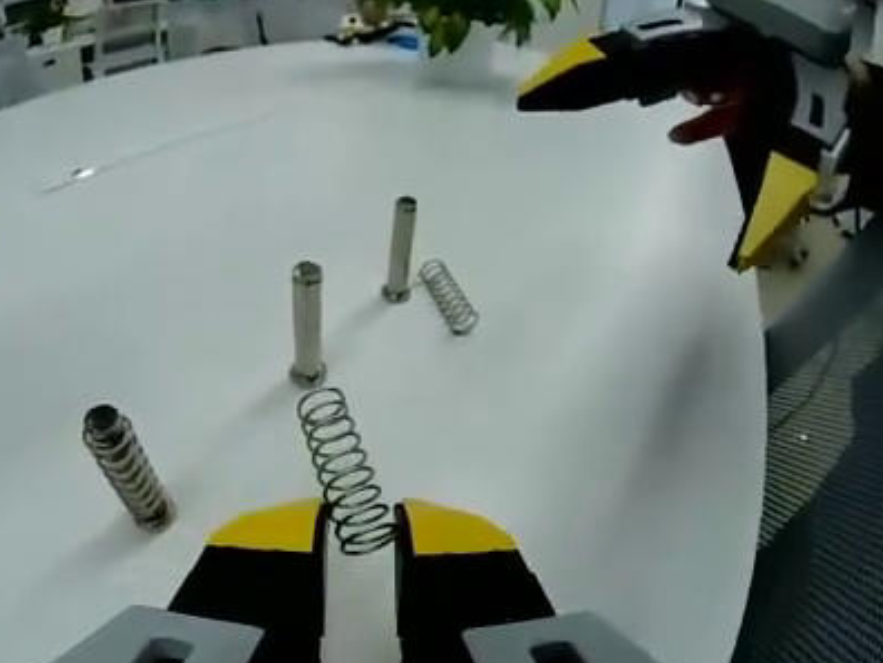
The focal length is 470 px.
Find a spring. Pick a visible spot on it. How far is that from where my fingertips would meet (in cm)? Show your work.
Where the fingertips would meet: pixel (386, 506), depth: about 11.6 cm
Spring: pixel (342, 463), depth: about 17.6 cm
Ahead = object depth - fingertip depth = 17.6 - 11.6 = 6.0 cm
Right of the fingertips: about -1.6 cm
Down from the fingertips: about 1.1 cm
Distance = sqrt(ahead^2 + right^2 + down^2) = sqrt(6.0^2 + (-1.6)^2 + 1.1^2) = 6.3 cm
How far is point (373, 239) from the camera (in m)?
0.318
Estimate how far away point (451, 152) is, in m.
0.482
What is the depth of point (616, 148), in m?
0.580
